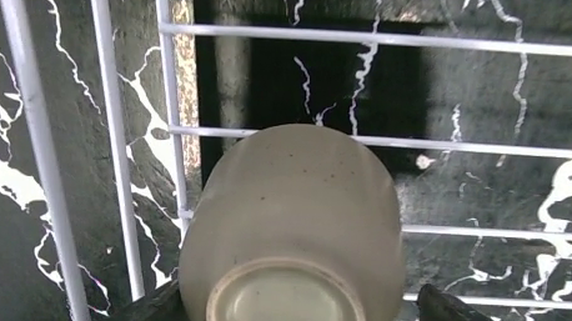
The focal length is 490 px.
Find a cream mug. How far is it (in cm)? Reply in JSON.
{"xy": [292, 266], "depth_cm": 10.5}
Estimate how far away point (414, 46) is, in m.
0.162
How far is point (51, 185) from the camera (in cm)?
18.8
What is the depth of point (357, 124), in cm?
17.4
